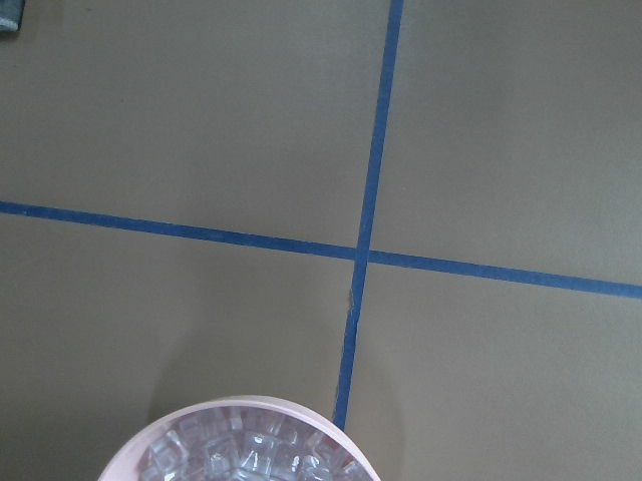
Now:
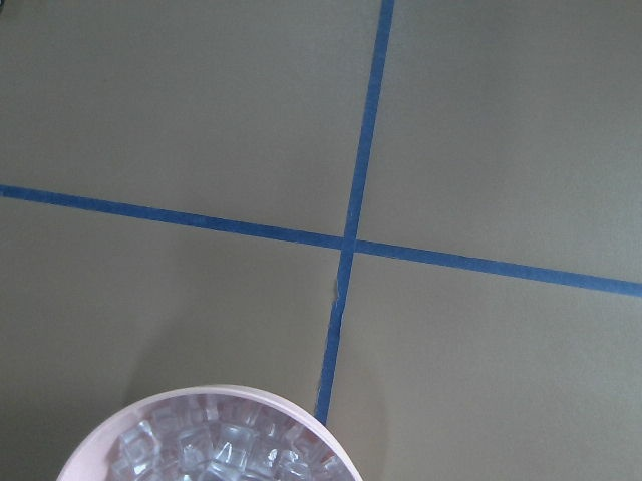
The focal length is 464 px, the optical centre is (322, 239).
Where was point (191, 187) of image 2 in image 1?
[207, 203]
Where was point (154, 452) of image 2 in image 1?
[182, 461]
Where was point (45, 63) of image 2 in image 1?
[62, 85]
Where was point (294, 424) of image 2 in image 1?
[315, 431]
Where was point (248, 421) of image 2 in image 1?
[271, 430]
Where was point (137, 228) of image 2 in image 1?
[157, 244]
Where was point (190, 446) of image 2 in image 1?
[216, 454]
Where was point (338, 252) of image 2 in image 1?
[352, 262]
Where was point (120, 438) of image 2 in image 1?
[150, 448]
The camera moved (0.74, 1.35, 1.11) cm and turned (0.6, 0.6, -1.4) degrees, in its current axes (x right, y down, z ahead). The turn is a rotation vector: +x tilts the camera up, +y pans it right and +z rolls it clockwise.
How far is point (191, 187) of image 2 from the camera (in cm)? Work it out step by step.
Match in image 1: (207, 203)
Lens distortion: small
With the camera's turn undone = (207, 203) rotated by (-0.6, -0.6, 1.4) degrees = (203, 205)
Disparity in y = 205 - 187 = 18 px
Pixels from centre = 205 - 239 = -34 px
Depth = (focal length * move down - pixels from centre * move ahead) / disparity = (464 * 1.35 - (-34) * 1.11) / 18 = (626.4 - (-37.74)) / 18 = 664.14 / 18 = 36.9 cm
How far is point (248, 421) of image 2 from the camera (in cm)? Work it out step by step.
Match in image 1: (271, 430)
Lens distortion: small
With the camera's turn undone = (271, 430) rotated by (-0.6, -0.6, 1.4) degrees = (261, 435)
Disparity in y = 435 - 421 = 14 px
Pixels from centre = 435 - 239 = 196 px
Depth = (focal length * move down - pixels from centre * move ahead) / disparity = (464 * 1.35 - 196 * 1.11) / 14 = (626.4 - 217.56) / 14 = 408.84 / 14 = 29.2 cm
